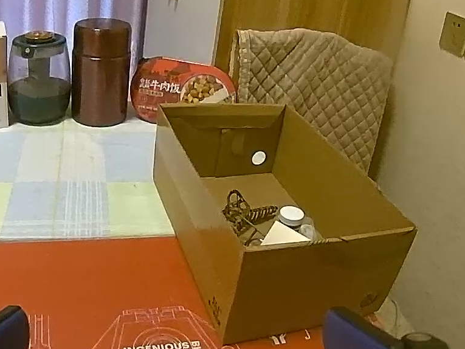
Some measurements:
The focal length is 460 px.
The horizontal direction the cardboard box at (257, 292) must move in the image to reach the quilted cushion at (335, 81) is right.
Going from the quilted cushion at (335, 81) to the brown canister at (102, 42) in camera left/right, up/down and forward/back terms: 49.7cm to the left, 0.9cm up and 20.2cm back.
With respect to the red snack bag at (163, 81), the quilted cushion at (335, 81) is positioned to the right in the frame.
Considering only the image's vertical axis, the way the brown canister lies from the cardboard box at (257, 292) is up.
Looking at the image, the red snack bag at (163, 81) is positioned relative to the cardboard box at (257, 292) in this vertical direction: up.
